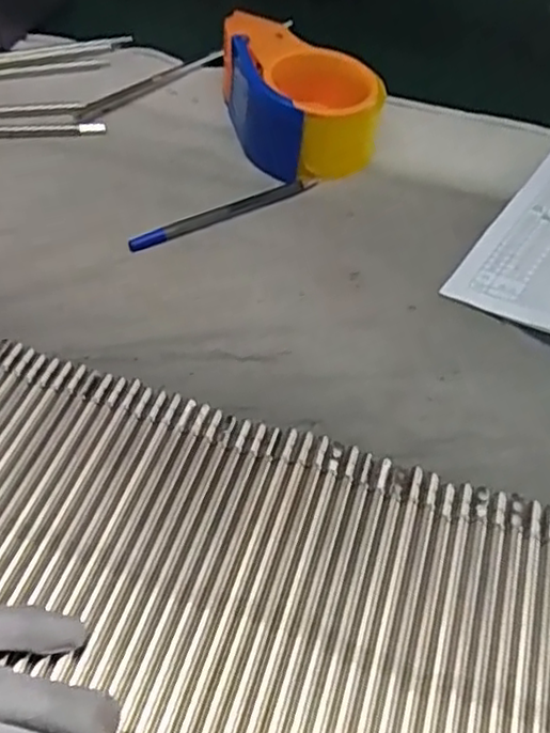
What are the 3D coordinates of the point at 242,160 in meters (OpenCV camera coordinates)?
(-0.024, -0.150, 0.540)

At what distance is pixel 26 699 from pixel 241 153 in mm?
406

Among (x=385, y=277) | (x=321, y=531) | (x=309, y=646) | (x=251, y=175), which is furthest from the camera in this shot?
(x=251, y=175)

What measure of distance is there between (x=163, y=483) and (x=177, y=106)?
0.362 meters

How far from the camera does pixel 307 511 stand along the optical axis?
0.342m

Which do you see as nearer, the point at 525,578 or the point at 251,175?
the point at 525,578

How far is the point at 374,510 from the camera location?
0.345 m

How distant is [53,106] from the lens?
57.9 cm

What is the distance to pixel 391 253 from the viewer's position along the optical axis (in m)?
0.478

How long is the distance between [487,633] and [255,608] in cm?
9.7

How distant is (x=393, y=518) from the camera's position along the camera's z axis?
1.122 feet

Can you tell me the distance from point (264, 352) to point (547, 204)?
22.8cm

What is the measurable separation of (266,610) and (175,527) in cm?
5.7

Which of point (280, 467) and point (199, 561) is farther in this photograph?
point (280, 467)

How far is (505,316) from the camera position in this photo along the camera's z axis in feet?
1.443

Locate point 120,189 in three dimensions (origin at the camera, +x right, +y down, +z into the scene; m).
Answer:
(-0.109, -0.123, 0.508)

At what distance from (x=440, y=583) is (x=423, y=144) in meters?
0.353

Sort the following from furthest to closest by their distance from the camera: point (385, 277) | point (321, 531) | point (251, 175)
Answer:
point (251, 175), point (385, 277), point (321, 531)

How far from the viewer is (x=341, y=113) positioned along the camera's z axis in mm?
502

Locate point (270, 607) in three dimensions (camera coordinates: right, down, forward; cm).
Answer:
(-0.2, 10.4, 31.3)

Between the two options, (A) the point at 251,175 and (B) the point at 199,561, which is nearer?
(B) the point at 199,561

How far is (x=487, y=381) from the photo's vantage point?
406mm

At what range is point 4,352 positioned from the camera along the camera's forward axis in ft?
1.306
